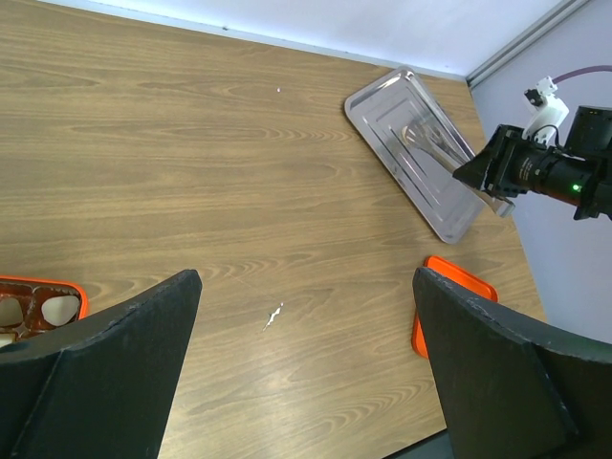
Give the along-axis distance from the fingertip plane to the small white scrap at (277, 311).
Answer:
16.6 centimetres
Estimate how far the small white scrap at (277, 311) sits to the left or right of the gripper tips.
Answer:
4.1 centimetres left
